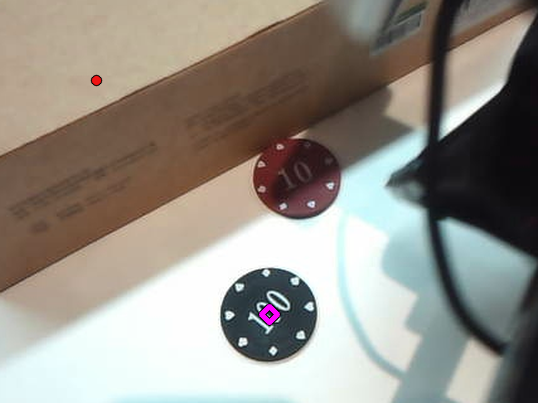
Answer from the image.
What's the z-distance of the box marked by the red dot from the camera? 7.3 inches
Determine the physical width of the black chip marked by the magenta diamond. 1.5 inches
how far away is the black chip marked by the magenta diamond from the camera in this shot 8.9 inches
